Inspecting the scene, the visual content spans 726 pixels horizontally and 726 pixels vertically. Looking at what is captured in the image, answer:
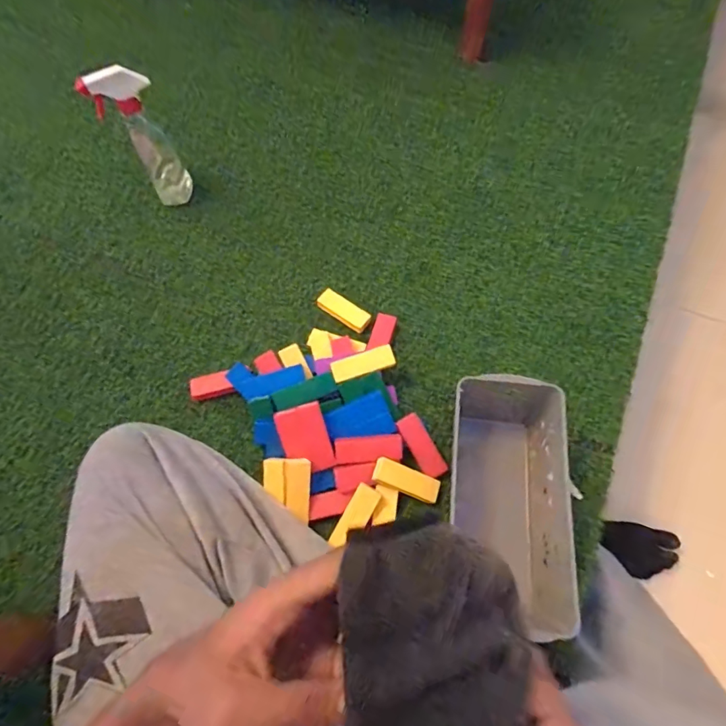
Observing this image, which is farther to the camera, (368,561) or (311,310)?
(311,310)

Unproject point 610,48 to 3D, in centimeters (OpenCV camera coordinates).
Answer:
(47.0, -59.7, 86.2)

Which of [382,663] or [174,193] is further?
[174,193]

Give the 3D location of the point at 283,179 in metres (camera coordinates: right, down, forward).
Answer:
(-0.153, -0.350, 0.869)

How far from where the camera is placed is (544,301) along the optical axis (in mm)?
721

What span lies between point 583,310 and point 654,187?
29.8cm

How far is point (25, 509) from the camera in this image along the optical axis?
61.3cm

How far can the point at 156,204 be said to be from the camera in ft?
2.761

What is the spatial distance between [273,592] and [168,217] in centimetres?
77.7

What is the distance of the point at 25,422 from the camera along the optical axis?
0.659 meters

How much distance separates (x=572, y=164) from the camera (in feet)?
2.706

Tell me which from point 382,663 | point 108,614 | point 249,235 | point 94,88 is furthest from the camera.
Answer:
point 249,235

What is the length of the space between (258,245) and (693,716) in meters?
0.846

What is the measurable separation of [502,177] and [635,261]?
10.82 inches

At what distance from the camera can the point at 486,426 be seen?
623mm

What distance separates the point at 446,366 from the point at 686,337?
75.2cm

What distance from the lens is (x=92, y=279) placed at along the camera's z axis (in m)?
0.764

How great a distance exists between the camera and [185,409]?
2.190 ft

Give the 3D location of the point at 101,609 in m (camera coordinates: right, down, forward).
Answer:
(-0.246, 0.232, 0.428)

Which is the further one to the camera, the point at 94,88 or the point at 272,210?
the point at 272,210

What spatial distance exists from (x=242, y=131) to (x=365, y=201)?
1.059 feet

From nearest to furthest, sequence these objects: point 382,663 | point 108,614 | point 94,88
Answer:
point 382,663, point 108,614, point 94,88

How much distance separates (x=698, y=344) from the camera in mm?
1046
